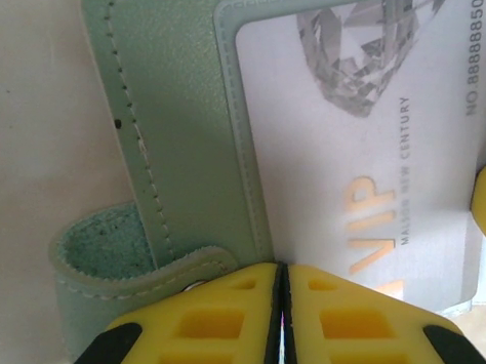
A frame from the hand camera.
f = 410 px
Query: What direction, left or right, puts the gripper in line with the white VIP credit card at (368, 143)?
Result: Hmm, right.
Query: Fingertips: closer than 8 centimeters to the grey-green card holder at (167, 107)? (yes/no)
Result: yes
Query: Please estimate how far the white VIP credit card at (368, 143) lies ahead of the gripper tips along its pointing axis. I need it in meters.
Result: Around 0.007 meters to go.
